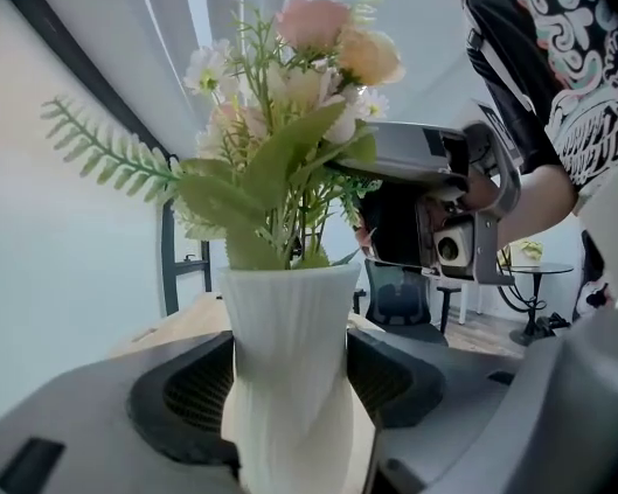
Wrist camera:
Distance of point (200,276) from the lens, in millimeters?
Approximately 1739mm.

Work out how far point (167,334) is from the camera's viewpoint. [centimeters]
Somewhere near 43.0cm.

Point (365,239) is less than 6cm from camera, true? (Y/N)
N

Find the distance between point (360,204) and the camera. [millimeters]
It's 135mm away.

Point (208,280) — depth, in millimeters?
Looks like 1893mm.

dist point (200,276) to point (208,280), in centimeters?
Somewhere around 17.4cm.

